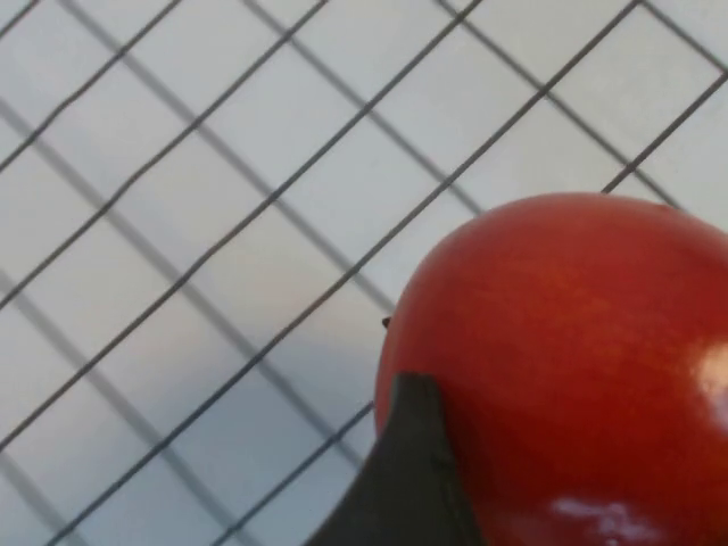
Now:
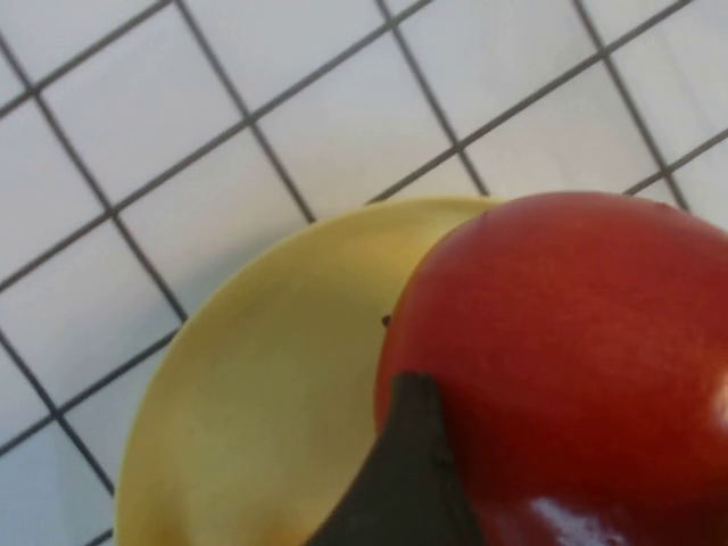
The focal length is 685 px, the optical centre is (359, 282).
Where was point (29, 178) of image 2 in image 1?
out of view
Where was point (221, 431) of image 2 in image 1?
out of view
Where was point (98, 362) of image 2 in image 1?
out of view
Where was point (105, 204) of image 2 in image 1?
out of view
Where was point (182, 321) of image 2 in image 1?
out of view
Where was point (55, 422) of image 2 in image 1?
out of view
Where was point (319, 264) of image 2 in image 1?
out of view
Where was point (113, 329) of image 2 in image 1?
out of view
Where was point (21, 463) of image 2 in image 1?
out of view
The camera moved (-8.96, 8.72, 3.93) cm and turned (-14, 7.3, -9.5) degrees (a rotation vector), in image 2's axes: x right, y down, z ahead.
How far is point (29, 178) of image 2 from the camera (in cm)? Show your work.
Match in image 1: out of view, so can't triangulate
Depth by eye ≈ 21.0 cm
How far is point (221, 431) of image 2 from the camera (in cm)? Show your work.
Match in image 1: out of view, so can't triangulate
Depth by eye ≈ 21.5 cm
